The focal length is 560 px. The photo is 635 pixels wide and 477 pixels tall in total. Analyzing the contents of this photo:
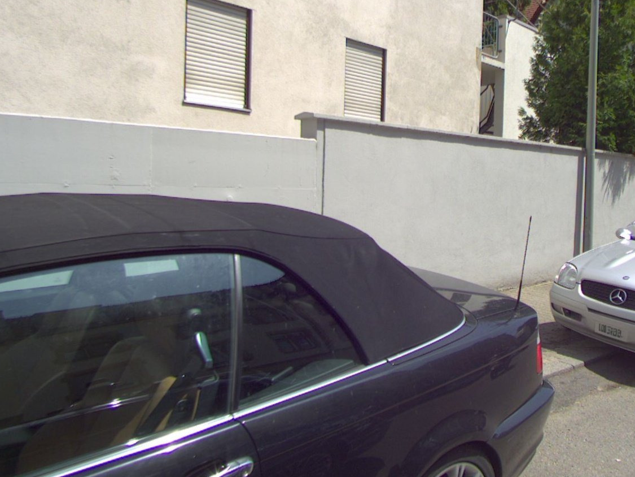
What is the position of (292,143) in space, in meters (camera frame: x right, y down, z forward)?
(-0.23, -0.86, 5.30)

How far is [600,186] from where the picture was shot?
8699mm

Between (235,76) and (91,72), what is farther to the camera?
(235,76)

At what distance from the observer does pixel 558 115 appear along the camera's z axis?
9.64 meters

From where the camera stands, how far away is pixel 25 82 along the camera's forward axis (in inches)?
235

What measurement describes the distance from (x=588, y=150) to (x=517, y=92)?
13.9 ft

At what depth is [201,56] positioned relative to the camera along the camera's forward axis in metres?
7.18

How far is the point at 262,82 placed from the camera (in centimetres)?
773

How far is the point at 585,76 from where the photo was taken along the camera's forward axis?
9225 mm

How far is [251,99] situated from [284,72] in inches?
26.7

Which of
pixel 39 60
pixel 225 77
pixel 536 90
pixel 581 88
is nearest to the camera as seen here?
pixel 39 60

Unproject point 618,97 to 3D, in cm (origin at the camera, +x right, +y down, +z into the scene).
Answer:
(513, -229, 888)

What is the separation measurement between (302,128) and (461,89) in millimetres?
6138

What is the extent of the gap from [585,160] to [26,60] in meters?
7.55

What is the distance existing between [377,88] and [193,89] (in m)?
3.34

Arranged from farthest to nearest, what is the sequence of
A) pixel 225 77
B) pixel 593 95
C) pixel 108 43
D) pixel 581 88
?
pixel 581 88 > pixel 593 95 > pixel 225 77 > pixel 108 43

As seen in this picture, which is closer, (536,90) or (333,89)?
(333,89)

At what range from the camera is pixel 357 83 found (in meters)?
8.92

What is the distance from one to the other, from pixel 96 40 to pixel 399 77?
4997 mm

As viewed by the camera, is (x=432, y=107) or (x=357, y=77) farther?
(x=432, y=107)

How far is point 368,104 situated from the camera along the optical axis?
30.0ft

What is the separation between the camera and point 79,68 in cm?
626

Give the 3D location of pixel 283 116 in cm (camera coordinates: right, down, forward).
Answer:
(-47, -168, 803)
